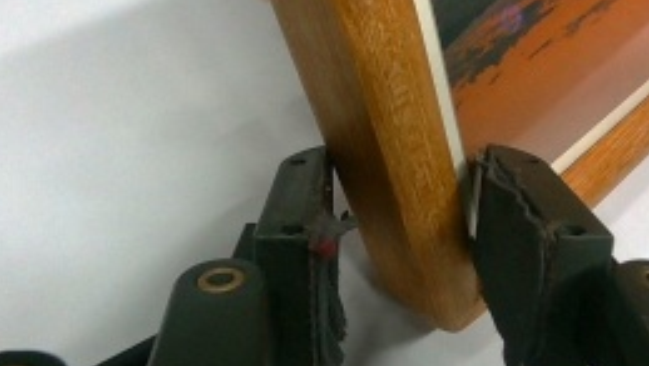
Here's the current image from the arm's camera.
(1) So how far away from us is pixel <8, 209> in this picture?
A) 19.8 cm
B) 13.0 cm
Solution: B
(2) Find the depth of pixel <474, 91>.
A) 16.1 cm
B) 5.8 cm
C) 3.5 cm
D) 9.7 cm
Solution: D
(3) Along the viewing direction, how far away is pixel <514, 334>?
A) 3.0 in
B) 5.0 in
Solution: A
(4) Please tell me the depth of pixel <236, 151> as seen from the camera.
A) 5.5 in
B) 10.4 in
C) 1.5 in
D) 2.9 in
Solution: A
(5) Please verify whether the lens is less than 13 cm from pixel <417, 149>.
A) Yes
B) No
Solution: A
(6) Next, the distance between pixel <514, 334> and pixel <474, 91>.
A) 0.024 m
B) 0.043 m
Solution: B
